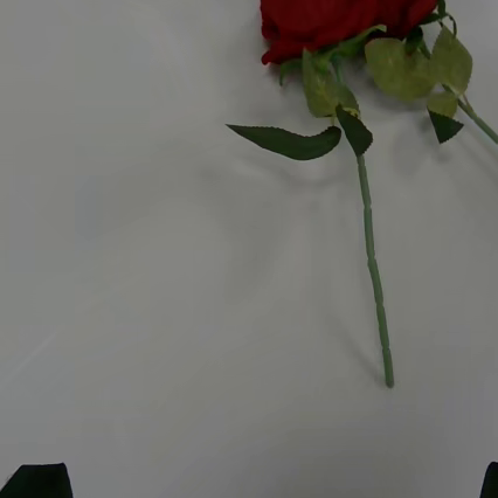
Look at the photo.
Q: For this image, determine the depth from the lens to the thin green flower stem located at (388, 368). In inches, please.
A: About 12.7 inches
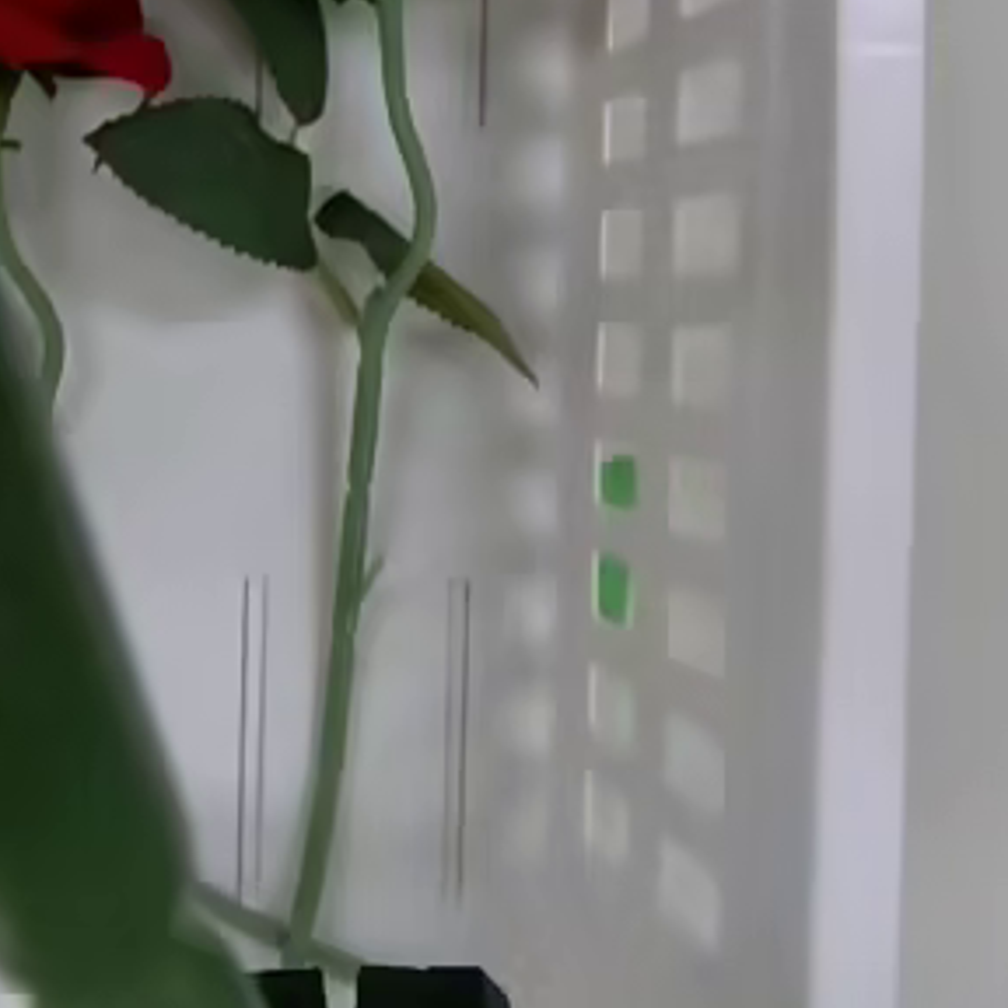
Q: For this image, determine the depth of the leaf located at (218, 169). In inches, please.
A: About 10.8 inches
